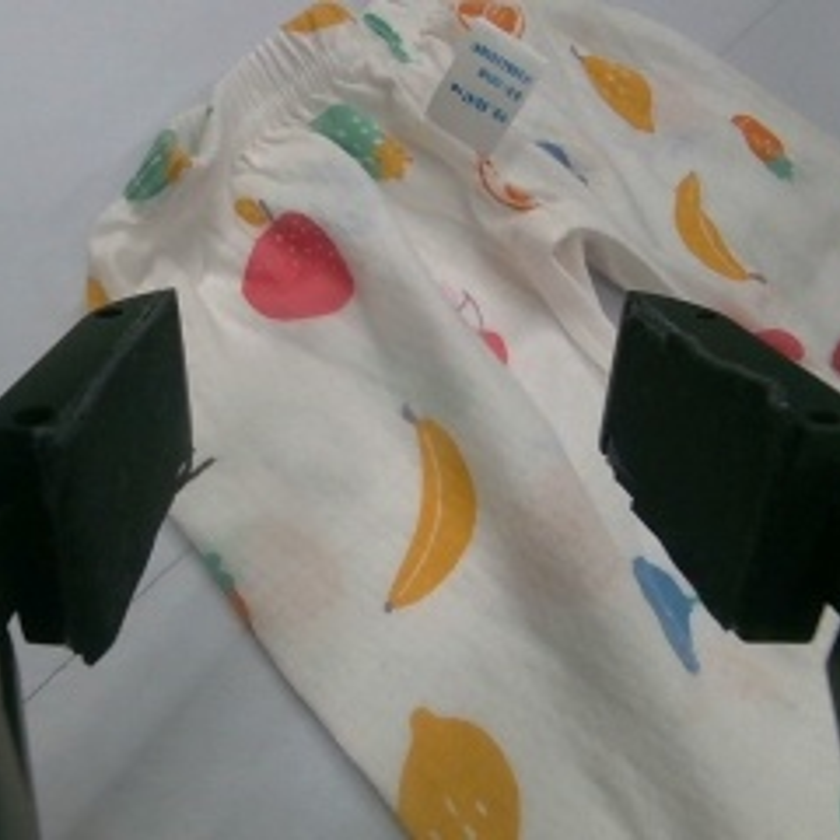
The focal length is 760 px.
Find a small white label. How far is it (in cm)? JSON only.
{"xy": [481, 96], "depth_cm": 19.1}
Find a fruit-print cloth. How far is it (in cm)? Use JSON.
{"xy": [484, 628], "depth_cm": 16.6}
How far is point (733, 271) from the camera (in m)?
0.24
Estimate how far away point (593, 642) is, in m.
0.17
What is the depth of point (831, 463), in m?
0.08
